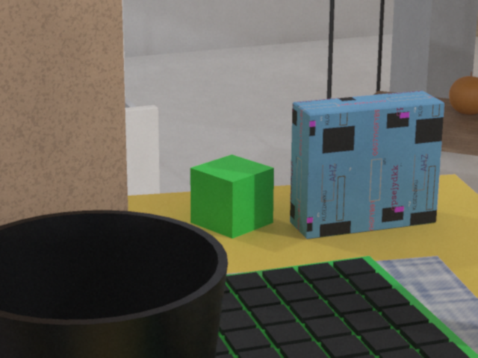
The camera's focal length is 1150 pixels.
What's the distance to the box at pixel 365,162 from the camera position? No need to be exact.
647 mm.
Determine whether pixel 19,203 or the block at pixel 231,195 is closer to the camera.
Pixel 19,203.
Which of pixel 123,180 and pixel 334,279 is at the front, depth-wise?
Pixel 123,180.
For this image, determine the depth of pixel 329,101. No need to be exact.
651 mm.
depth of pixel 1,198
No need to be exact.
395 mm.
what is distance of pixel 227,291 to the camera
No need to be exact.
548 mm.
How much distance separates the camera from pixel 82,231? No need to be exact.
397 mm.
